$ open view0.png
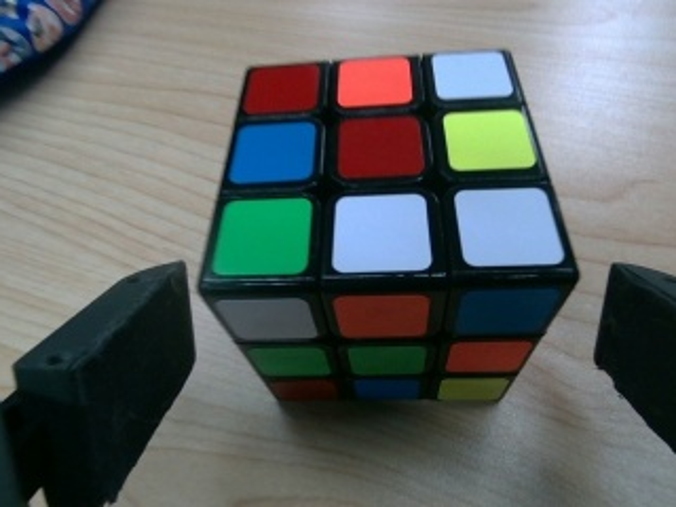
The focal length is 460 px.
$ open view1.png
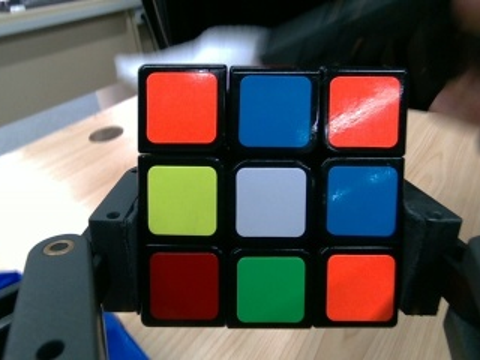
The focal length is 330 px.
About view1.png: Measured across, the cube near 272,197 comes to 5.8 cm.
